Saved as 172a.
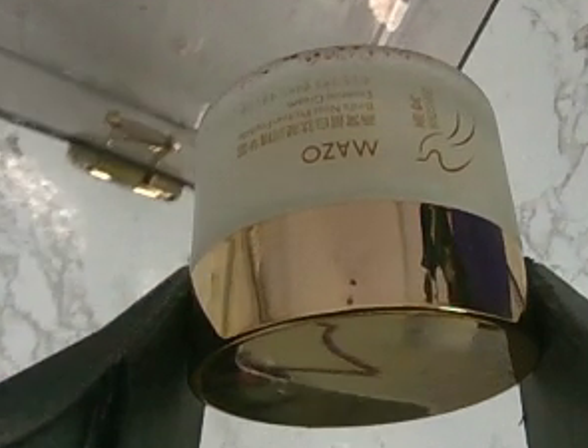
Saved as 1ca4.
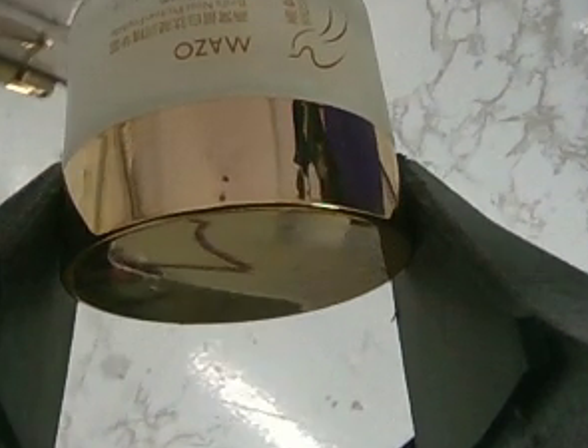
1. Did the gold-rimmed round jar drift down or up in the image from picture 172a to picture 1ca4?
Up.
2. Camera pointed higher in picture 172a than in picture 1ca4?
Yes.
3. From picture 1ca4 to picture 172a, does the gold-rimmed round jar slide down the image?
Yes.
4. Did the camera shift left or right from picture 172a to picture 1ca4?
Right.
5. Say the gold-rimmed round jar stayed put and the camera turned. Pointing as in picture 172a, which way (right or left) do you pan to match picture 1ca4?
Right.
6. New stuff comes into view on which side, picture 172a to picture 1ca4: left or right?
Right.
